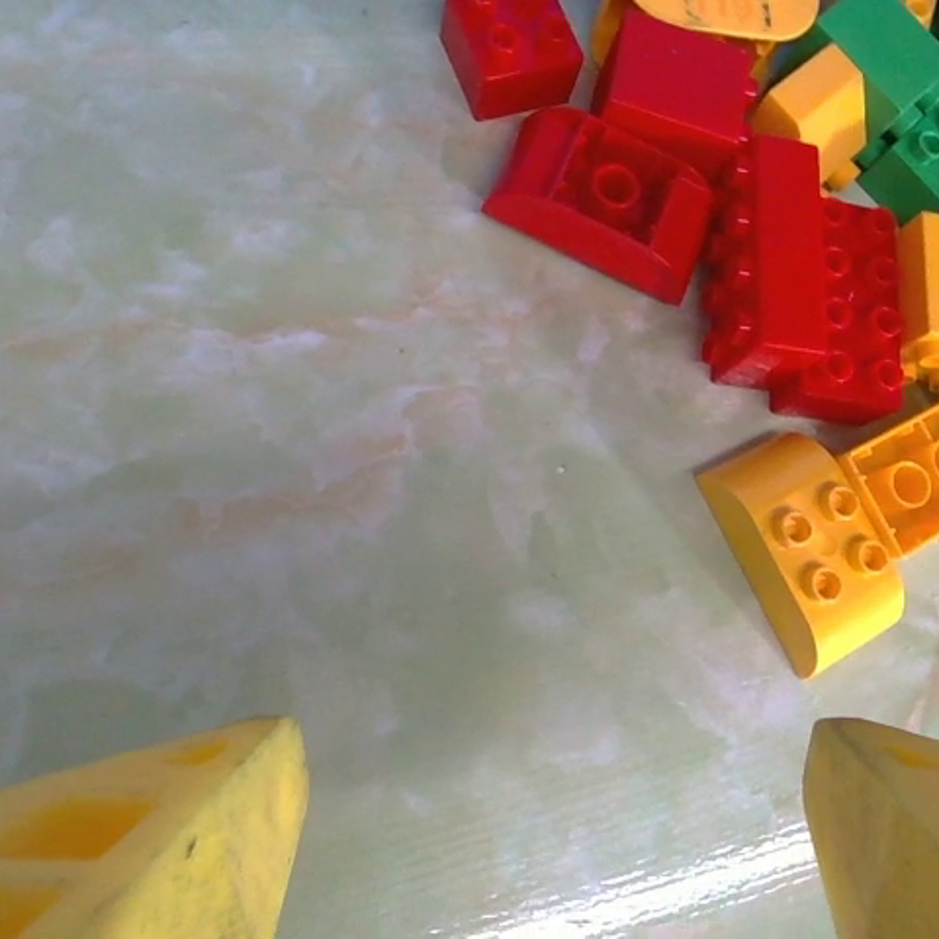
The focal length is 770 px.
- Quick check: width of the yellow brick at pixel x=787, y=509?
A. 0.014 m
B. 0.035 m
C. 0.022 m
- B
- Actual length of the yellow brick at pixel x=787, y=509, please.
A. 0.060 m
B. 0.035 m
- A
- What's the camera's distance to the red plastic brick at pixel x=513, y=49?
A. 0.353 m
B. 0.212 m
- B
